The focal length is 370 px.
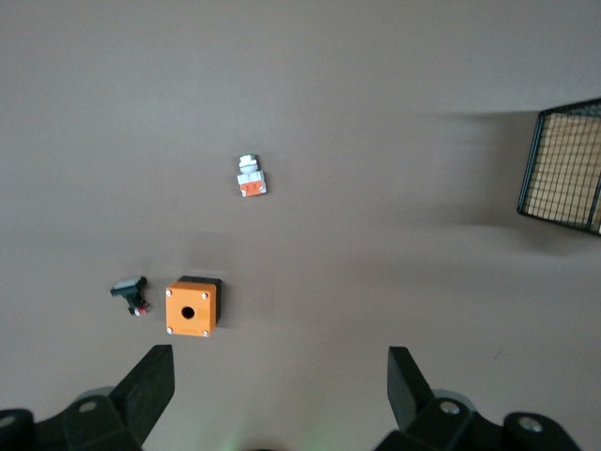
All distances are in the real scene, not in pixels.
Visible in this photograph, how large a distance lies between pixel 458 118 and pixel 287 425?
24.00 inches

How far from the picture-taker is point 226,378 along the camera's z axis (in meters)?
0.664

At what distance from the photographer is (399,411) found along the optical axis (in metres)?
0.132

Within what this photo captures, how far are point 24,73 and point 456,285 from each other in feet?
2.563

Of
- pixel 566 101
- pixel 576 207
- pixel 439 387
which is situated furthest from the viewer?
pixel 439 387

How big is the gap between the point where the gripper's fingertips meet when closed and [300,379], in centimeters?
53.3

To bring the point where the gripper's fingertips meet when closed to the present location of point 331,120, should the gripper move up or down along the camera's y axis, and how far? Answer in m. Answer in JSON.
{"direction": "up", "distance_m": 0.231}

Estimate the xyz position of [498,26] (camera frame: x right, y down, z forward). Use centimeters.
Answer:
(28.3, -29.5, 52.5)

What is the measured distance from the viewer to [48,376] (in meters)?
0.687

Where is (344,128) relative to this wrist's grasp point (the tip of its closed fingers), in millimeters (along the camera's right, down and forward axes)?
(74, -220, 402)

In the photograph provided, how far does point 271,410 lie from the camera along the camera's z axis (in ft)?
2.204

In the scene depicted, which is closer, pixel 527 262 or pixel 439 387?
pixel 527 262

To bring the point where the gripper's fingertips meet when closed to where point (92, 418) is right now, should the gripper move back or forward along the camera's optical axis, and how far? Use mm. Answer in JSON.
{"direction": "back", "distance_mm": 65}

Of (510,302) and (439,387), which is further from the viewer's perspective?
(439,387)

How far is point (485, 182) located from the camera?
1.864ft

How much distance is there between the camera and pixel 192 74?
56.4 centimetres

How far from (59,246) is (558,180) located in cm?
79.8

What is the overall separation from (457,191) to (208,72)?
433 mm

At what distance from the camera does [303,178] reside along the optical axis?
58.5 cm

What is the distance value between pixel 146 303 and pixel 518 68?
711 millimetres

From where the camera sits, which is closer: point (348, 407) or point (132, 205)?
point (132, 205)

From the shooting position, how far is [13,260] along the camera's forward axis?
64.4cm

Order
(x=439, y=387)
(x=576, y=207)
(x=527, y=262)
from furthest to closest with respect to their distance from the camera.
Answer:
1. (x=439, y=387)
2. (x=527, y=262)
3. (x=576, y=207)

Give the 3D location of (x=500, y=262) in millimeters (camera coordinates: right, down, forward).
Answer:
(321, 54, 591)

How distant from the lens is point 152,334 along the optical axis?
65.7 centimetres

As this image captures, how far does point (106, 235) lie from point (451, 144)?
1.935ft

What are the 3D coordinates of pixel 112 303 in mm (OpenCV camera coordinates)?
(-344, 134, 650)
